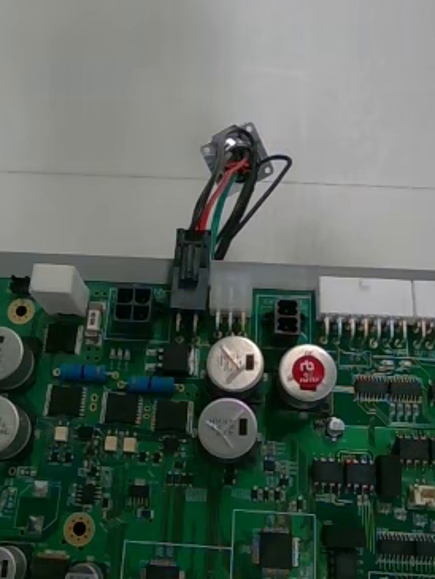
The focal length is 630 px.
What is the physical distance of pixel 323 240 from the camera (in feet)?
1.248

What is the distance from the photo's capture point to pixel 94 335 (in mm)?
215

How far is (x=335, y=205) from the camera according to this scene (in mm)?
390

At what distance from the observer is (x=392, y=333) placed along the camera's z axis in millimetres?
212

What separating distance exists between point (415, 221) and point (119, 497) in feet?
0.863

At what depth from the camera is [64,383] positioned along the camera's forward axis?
21.2cm

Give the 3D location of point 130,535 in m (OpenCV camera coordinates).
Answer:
(-0.027, 0.076, 0.195)

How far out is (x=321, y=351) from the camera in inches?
7.81

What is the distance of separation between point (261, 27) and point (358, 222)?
0.173 metres

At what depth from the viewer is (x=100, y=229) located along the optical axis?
1.261 ft

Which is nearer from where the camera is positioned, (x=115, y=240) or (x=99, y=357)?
(x=99, y=357)

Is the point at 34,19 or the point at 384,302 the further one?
the point at 34,19

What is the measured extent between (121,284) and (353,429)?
92 mm

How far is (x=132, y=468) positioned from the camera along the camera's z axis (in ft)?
0.664

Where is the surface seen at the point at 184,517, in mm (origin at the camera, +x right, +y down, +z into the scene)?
(-10, 71, 197)

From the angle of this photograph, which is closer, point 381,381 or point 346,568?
point 346,568

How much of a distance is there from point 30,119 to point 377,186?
9.26 inches

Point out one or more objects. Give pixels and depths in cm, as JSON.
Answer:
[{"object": "small black plug", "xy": [191, 276], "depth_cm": 20.8}]
